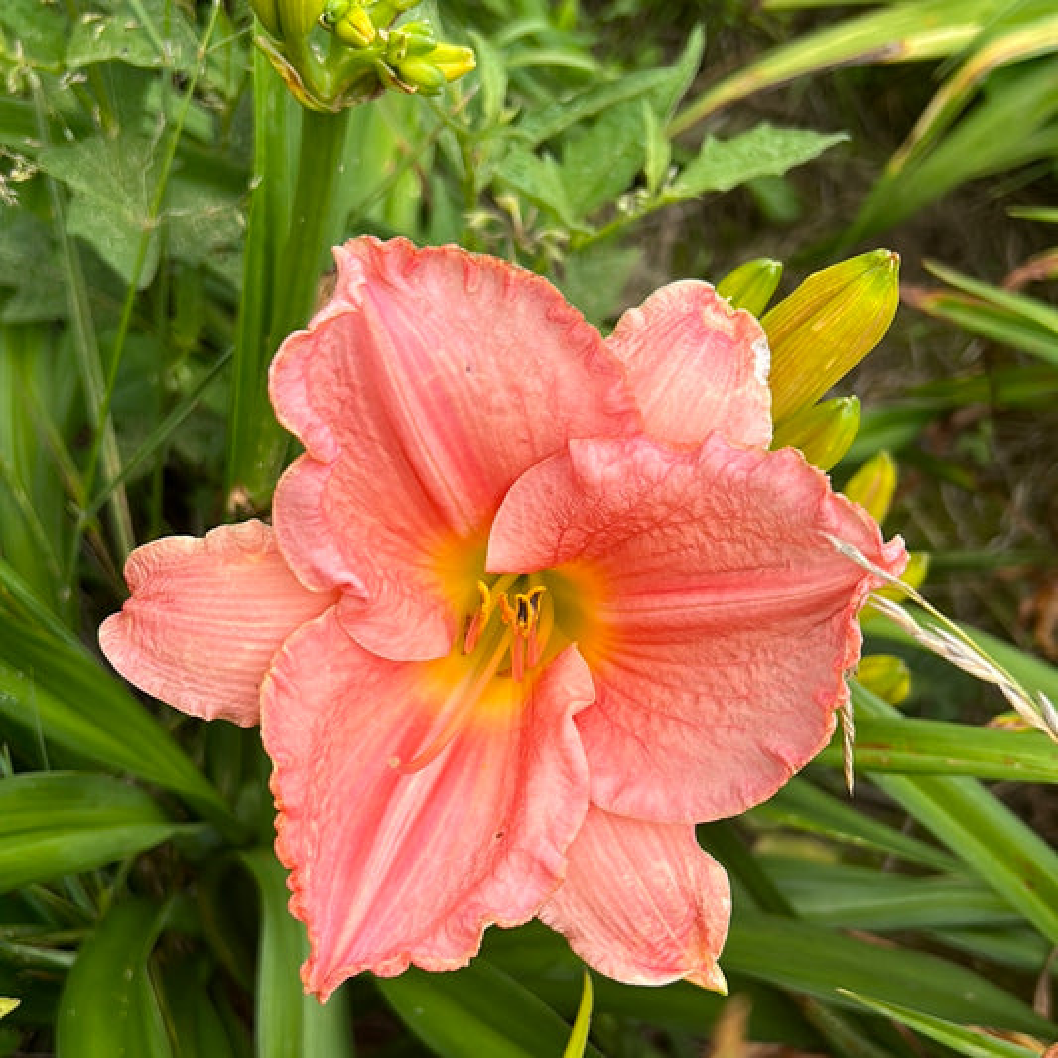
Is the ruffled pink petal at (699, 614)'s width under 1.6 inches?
No
